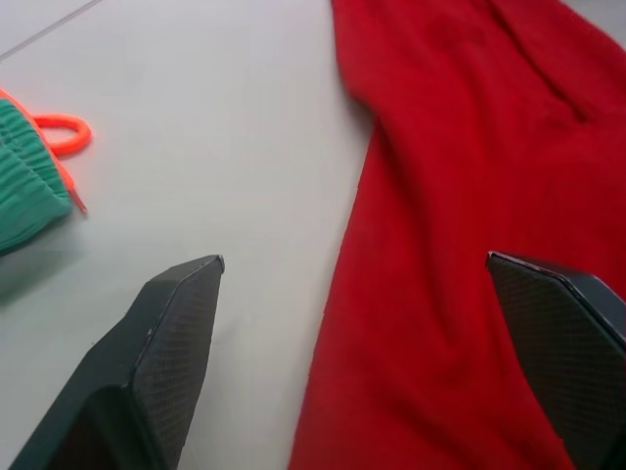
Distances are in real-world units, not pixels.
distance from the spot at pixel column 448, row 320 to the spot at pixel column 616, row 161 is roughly 13.0 centimetres
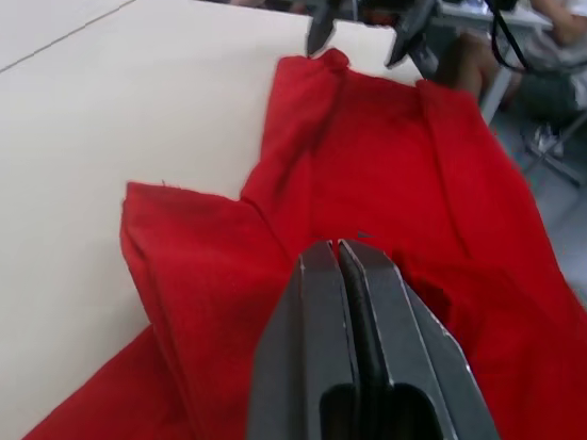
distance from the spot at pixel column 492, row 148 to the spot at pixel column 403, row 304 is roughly 28.8 centimetres
